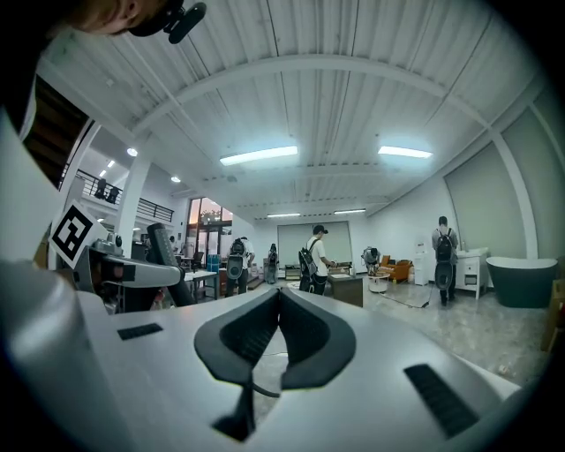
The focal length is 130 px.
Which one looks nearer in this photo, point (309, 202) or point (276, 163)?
point (276, 163)

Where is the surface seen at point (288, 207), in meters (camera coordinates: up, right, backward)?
(0.616, 0.221, -4.837)

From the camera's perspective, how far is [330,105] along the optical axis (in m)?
1.29

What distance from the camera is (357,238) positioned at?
17.965 feet

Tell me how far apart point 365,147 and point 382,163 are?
0.77 m

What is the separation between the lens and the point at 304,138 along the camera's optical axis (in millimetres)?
1877

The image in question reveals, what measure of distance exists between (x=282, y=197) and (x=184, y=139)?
299.9 centimetres

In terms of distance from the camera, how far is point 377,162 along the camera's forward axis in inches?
91.58

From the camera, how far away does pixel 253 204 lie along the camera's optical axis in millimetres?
4591

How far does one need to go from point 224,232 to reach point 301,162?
6046 mm

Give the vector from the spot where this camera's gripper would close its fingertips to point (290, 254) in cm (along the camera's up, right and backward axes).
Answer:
(-132.5, 40.8, -594.7)

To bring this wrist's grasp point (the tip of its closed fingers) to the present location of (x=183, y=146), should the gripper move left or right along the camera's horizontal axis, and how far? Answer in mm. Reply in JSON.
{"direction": "left", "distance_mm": 1647}

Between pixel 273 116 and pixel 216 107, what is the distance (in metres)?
0.73

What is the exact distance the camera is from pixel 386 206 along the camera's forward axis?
4278mm

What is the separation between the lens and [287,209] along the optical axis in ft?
16.09

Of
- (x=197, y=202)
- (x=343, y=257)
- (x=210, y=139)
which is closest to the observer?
(x=210, y=139)

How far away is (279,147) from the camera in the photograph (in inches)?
65.77

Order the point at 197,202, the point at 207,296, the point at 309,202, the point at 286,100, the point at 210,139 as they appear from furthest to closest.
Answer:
the point at 197,202
the point at 309,202
the point at 207,296
the point at 210,139
the point at 286,100

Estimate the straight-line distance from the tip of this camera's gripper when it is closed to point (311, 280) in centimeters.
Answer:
220.4

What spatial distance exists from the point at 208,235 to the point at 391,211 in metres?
8.93

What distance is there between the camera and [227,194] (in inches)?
146.60

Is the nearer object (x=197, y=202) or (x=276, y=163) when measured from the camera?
(x=276, y=163)

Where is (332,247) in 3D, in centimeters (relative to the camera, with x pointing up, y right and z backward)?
(-102.5, 224.8, -573.8)

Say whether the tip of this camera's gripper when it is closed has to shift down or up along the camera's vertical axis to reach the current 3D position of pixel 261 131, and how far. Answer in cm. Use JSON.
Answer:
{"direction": "up", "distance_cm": 142.2}

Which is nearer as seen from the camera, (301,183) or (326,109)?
(326,109)

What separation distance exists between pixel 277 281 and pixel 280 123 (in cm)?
533.9

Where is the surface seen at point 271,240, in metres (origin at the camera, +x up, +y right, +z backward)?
(-0.741, -0.501, -6.213)
